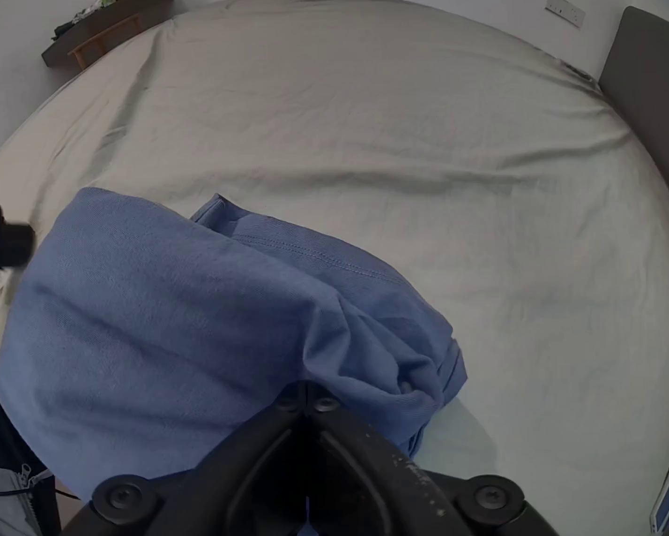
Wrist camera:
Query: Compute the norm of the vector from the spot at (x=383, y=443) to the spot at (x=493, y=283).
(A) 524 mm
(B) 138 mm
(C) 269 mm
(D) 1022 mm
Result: B
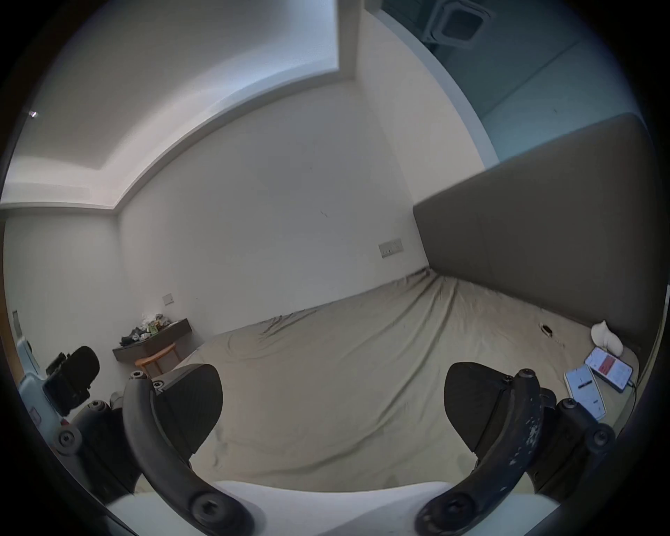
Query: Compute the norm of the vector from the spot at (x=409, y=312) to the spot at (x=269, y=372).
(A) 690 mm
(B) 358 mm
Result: A
